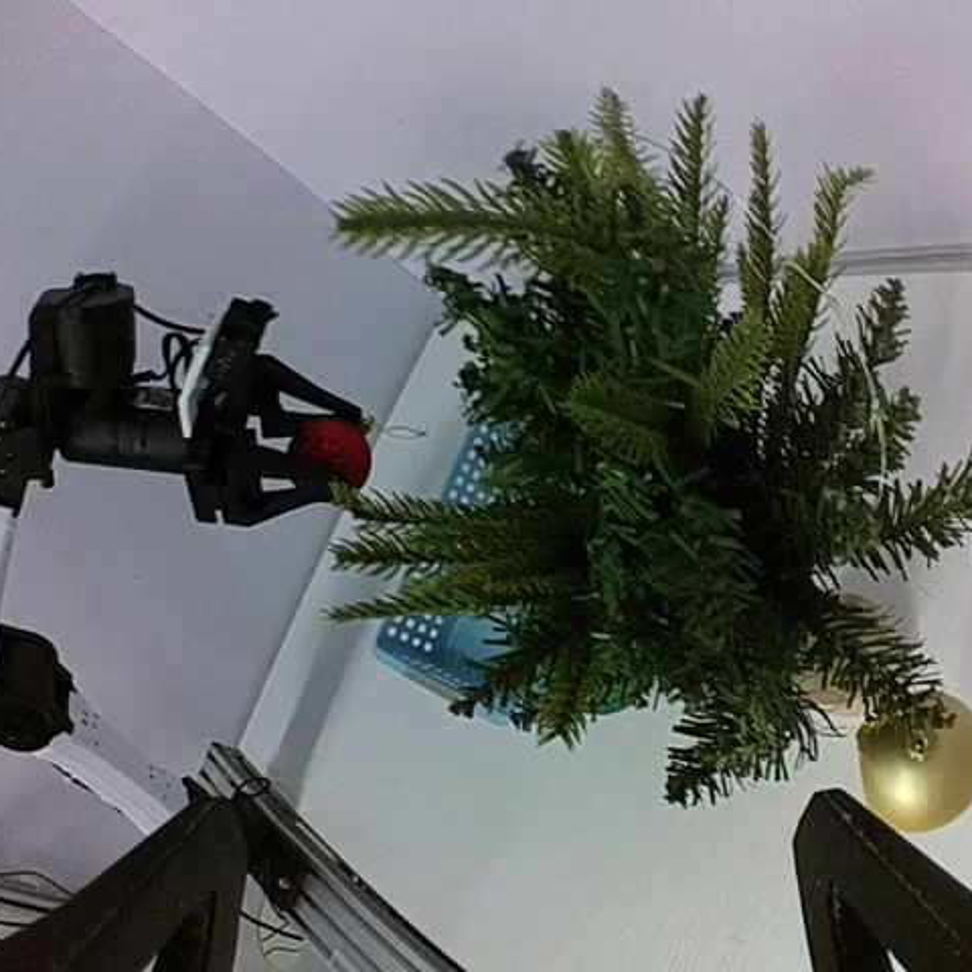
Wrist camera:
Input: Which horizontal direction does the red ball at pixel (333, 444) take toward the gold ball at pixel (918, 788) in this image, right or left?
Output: right
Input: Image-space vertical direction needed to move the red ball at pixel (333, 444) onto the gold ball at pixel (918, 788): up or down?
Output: down
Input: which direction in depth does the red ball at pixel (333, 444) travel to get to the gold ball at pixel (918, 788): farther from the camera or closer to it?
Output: closer
